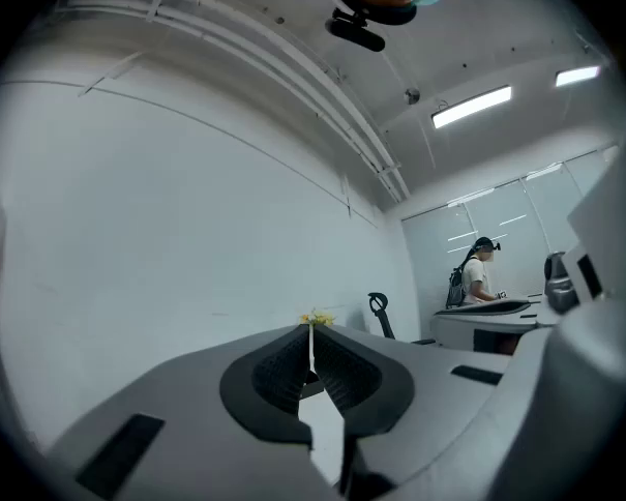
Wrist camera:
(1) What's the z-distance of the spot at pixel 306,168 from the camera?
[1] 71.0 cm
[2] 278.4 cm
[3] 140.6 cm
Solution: [3] 140.6 cm
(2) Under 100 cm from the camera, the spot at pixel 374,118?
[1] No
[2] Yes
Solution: [1] No
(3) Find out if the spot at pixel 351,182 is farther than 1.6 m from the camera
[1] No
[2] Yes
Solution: [2] Yes
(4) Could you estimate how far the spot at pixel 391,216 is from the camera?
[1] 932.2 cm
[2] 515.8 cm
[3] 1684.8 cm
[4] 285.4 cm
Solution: [4] 285.4 cm
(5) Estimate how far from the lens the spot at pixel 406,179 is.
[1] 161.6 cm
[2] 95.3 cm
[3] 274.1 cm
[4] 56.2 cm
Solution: [3] 274.1 cm
